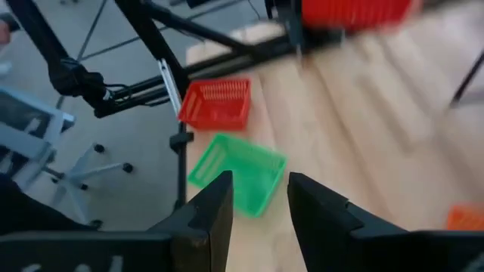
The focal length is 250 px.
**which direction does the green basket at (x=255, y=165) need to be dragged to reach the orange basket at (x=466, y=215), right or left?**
right

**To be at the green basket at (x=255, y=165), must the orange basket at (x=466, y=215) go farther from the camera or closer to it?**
farther

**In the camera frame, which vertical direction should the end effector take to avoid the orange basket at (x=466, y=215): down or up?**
up

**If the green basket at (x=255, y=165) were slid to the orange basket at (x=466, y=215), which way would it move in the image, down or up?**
down

